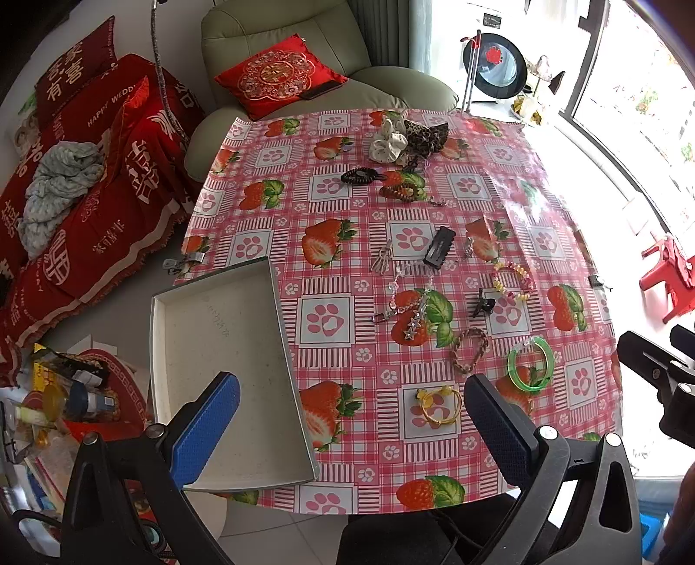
Compute the depth of the strawberry-print pink tablecloth located at x=348, y=243 in camera coordinates. Roughly is fine.
About 39cm
what is distance of the spot at x=137, y=204 to the camera
Roughly is fine.
About 77cm
Tell me the distance between the strawberry-print pink tablecloth located at x=348, y=243 and the spot at x=336, y=210. Roughly is fine.
About 7cm
Does the gap between the lens and the spot at x=336, y=210 exceed 69cm? Reply YES or NO.
NO
I need to know which is nearer the camera, the spot at x=471, y=246 or the spot at x=246, y=423.
The spot at x=246, y=423
